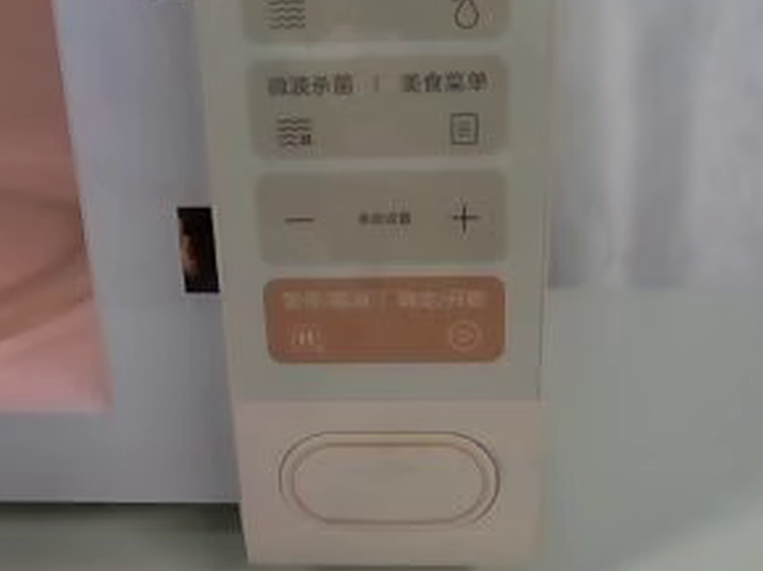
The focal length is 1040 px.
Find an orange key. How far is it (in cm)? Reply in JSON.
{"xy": [385, 322], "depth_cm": 25.2}
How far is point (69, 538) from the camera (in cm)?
32.0
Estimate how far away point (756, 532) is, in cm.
31.7
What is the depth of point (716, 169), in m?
0.54
